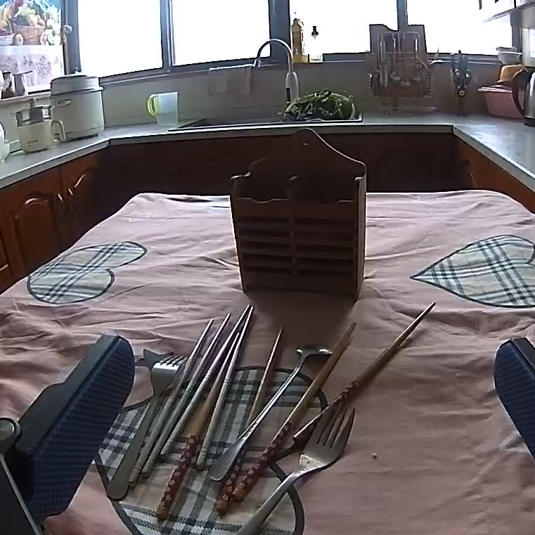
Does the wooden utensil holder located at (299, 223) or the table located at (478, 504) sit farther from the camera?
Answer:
the wooden utensil holder
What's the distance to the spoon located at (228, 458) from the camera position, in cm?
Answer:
26.8 centimetres
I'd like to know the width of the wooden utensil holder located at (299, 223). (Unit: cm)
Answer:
15.3 centimetres
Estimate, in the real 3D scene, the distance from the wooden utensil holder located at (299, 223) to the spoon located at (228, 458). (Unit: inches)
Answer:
10.7 inches
